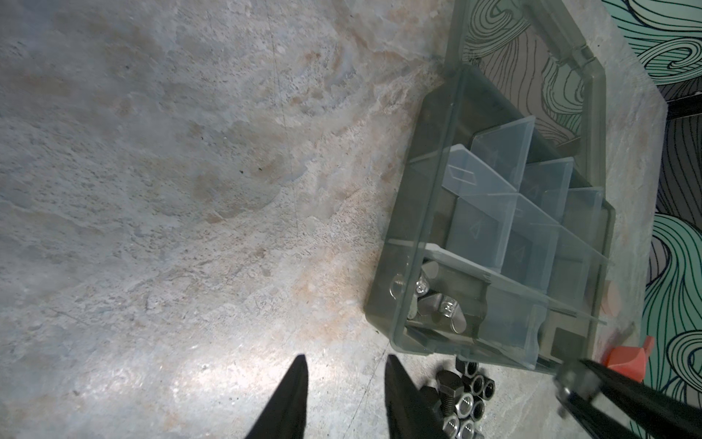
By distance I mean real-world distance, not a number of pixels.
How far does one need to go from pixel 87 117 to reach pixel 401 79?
209mm

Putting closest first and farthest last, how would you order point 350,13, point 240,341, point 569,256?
1. point 240,341
2. point 350,13
3. point 569,256

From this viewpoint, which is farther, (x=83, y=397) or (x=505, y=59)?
(x=505, y=59)

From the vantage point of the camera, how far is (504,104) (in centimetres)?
20.3

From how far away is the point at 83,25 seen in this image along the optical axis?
0.403 feet

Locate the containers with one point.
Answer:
[532, 243]

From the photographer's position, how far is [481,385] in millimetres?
259

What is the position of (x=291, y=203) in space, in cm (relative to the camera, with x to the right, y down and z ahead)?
(-3.8, -1.4, 17.3)

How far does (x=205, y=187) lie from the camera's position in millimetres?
149

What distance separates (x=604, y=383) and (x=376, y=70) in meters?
0.236

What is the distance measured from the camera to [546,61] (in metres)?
0.313

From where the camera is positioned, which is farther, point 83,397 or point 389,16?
point 389,16

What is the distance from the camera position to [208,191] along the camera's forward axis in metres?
0.150

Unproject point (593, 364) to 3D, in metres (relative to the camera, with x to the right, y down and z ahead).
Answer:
(0.138, 0.072, 0.137)

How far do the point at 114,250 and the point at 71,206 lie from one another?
0.027m

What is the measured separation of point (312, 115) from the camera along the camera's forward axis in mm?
177

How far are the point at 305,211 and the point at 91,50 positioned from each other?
5.28 inches

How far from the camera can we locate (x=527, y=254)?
241mm
